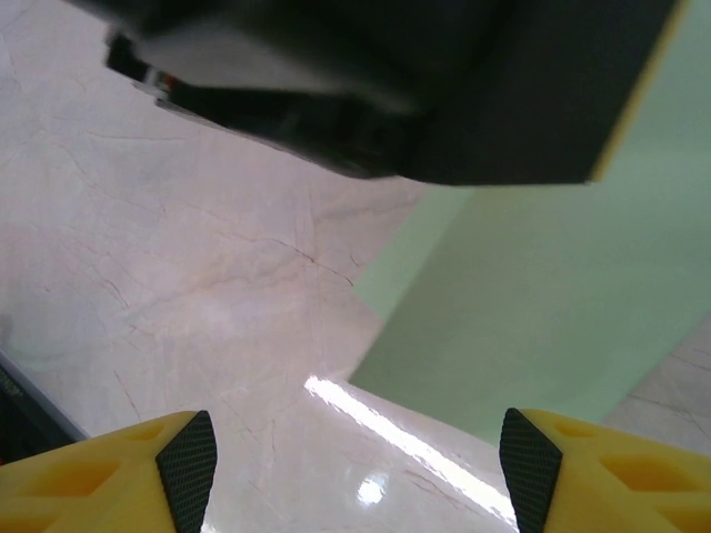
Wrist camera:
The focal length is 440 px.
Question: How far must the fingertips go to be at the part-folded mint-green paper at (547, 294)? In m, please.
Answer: 0.095m from the fingertips.

